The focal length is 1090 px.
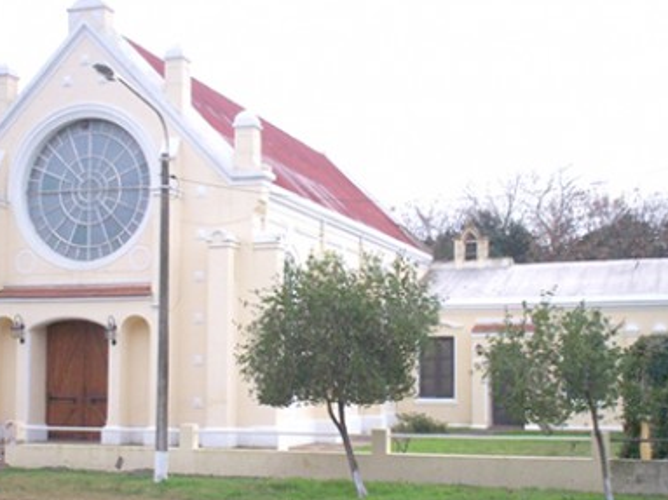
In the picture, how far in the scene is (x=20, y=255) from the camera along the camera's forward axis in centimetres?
3000

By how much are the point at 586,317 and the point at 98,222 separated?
15.3 meters

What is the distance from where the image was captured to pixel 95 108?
29.5 meters

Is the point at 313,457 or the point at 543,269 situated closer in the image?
the point at 313,457

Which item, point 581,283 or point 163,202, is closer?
point 163,202

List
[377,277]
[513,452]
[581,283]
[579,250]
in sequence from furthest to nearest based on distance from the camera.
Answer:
[579,250] → [581,283] → [513,452] → [377,277]

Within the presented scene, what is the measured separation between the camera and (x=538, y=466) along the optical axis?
20.1 metres

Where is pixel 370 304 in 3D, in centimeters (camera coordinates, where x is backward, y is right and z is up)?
(-1987, 67, -99)

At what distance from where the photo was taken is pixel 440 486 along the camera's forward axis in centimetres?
2010

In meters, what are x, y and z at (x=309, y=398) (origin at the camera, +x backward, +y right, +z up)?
(-20.27, -0.46, -2.77)

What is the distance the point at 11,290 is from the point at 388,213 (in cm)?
1967

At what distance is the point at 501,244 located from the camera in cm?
5569

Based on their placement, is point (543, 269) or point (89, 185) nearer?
point (89, 185)

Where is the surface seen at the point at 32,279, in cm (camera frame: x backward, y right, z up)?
(-2971, -829, -81)

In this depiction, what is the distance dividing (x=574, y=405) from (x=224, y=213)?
12397 mm

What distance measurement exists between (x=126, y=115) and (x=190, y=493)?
42.0 feet

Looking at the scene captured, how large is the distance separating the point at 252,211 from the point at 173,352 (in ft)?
13.7

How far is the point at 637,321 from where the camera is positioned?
36037 mm

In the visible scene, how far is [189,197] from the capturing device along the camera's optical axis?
2859cm

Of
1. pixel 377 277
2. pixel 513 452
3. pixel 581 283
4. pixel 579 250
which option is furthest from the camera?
pixel 579 250

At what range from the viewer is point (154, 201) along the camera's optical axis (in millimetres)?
28466

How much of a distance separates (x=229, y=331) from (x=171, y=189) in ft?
13.0

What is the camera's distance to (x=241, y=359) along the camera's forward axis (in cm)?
2115
